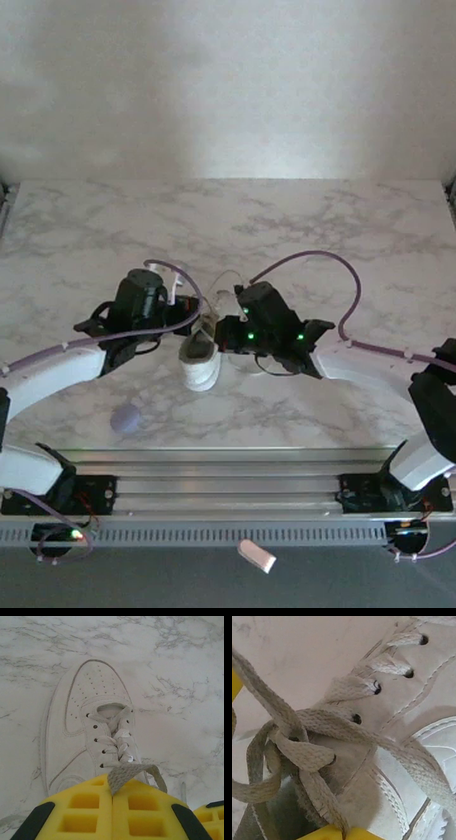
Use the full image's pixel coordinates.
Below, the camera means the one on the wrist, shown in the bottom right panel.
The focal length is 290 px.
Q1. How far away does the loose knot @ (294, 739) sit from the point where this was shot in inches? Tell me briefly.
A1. Roughly 4.0 inches from the viewpoint.

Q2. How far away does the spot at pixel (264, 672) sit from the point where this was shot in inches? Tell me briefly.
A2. Roughly 11.2 inches from the viewpoint.

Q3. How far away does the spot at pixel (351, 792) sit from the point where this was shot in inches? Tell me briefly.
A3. Roughly 4.0 inches from the viewpoint.

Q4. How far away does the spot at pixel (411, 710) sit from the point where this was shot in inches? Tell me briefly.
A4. Roughly 4.5 inches from the viewpoint.

